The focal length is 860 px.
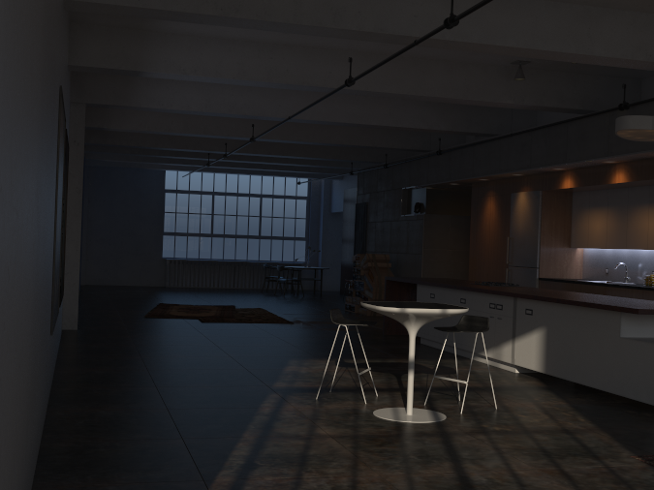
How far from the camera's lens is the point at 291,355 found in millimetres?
10985

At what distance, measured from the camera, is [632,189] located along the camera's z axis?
40.8ft

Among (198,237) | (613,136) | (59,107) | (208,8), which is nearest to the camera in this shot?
(59,107)

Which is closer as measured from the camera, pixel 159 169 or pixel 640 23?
pixel 640 23

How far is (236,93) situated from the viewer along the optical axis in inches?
537

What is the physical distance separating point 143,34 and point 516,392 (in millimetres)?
6047

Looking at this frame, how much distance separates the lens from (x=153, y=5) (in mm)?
7575

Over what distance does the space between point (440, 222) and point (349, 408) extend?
10098 millimetres

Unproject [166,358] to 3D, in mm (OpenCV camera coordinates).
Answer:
(-1930, 1367, 10262)

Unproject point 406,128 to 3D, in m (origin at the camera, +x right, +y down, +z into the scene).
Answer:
(1.34, -1.97, 14.55)

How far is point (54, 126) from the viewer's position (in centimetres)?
636

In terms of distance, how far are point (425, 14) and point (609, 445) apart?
14.2 feet

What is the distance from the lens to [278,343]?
12329mm

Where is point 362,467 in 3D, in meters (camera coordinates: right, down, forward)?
(0.23, 1.44, 5.55)

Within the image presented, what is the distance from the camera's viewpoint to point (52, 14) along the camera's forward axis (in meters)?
5.27

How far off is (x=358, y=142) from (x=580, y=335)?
30.0 ft

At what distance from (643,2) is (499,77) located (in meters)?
3.22

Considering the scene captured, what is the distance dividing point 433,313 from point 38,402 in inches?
126

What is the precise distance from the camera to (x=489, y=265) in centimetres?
1543

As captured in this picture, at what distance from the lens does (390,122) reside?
14.4 metres

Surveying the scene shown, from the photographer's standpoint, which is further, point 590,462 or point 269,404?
point 269,404

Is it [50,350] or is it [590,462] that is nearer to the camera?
[590,462]

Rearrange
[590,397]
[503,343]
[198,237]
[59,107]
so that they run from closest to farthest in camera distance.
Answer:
[59,107] < [590,397] < [503,343] < [198,237]
